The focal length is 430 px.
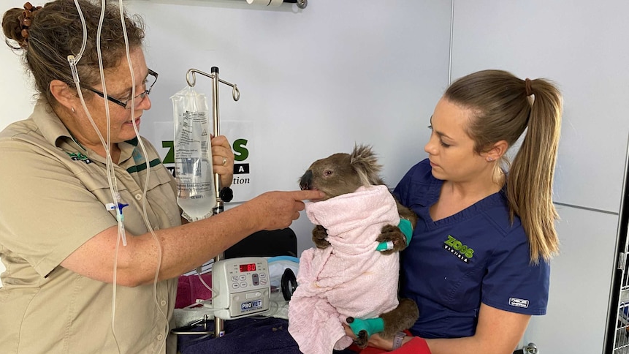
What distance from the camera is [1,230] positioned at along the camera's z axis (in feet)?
3.44

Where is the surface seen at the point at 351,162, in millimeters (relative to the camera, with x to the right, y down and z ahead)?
(128, -53, 1516)

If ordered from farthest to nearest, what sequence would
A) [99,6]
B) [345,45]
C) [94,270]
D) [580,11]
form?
1. [345,45]
2. [580,11]
3. [99,6]
4. [94,270]

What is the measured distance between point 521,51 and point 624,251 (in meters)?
0.99

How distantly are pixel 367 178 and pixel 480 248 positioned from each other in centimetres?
42

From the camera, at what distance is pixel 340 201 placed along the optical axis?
1372 mm

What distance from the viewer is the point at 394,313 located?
144 cm

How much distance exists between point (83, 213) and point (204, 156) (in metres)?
0.47

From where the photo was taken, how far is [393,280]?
1410mm

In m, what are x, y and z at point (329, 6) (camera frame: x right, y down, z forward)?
(0.08, -0.87, 2.22)

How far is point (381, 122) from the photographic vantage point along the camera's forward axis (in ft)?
8.06

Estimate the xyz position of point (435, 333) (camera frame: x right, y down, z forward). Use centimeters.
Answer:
(42, 54, 149)

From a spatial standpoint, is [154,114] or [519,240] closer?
[519,240]

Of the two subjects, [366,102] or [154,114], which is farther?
[366,102]

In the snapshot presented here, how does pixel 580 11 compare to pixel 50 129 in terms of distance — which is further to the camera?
pixel 580 11

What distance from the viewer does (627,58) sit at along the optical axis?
1632mm

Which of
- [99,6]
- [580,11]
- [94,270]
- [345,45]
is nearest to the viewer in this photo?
[94,270]

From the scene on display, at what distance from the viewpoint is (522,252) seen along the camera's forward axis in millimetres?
1337

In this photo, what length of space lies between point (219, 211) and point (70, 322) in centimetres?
52

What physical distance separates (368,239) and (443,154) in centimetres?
37

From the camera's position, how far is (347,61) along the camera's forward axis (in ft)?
7.57

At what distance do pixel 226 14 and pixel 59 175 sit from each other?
1.23m

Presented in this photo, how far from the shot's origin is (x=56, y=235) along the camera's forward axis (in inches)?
39.4
